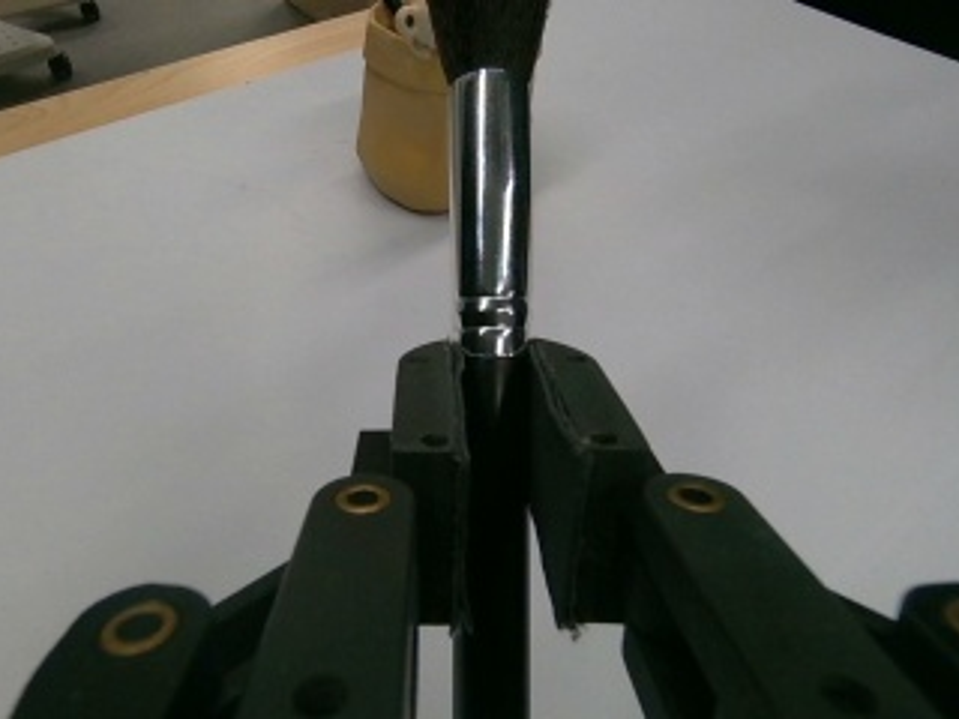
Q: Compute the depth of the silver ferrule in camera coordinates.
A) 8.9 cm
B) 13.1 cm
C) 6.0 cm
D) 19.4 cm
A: A
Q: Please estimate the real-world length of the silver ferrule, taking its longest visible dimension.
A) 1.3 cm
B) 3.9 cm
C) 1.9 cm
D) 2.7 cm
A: B
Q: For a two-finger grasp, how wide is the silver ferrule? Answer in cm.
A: 1.0 cm.
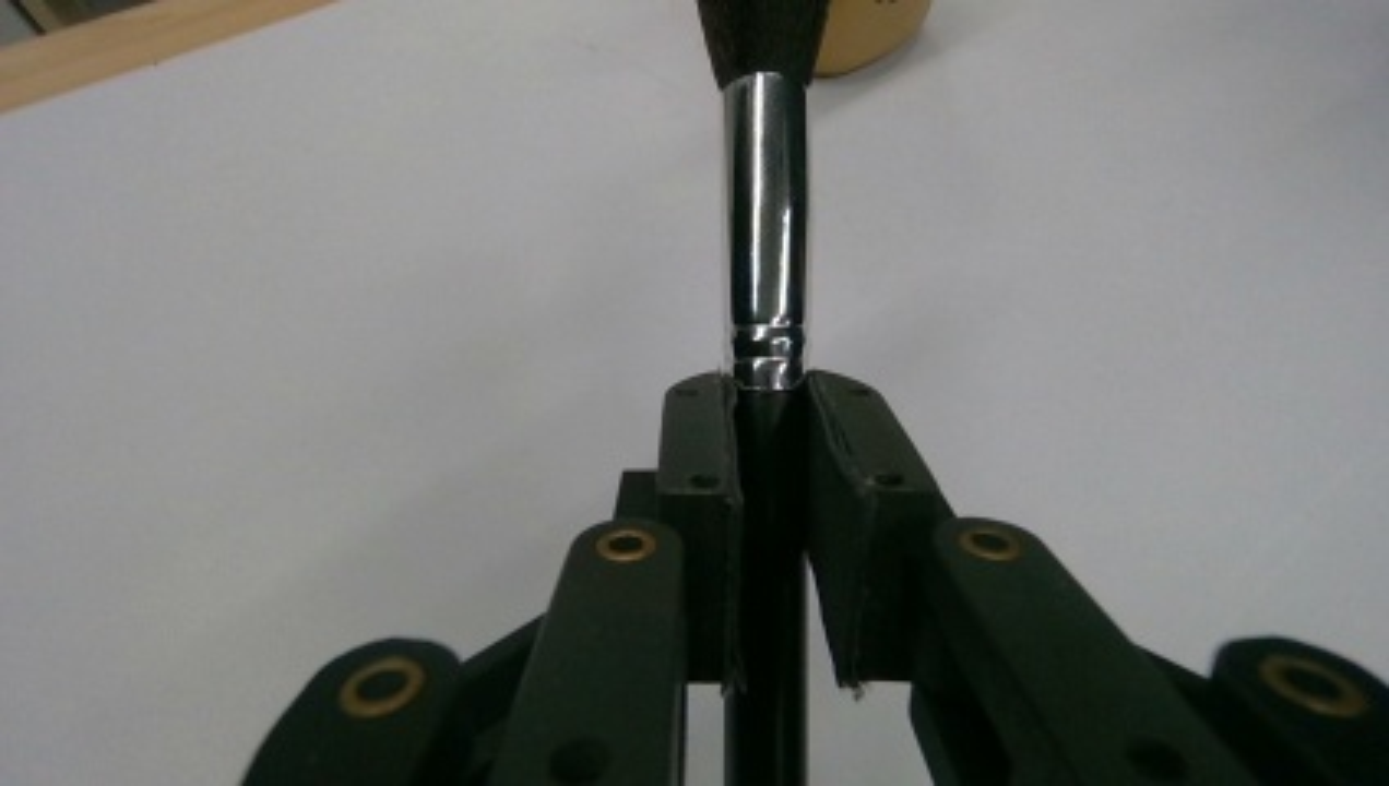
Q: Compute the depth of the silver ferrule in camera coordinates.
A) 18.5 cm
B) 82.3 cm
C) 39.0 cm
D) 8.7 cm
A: D
